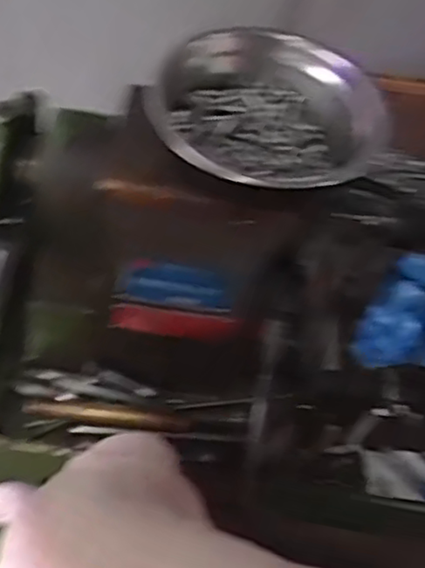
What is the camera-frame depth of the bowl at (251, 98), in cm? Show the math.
Opposite edges: (145, 88), (388, 141)
Physical size across the view ≈ 18.7 cm
Size in the image = √((388 - 145)² + (141 - 88)²) = 249 px
Focal length ≈ 670 px
Distance = focal length · physical size / size in the image = 670 · 18.7 / 249 = 50.3 cm
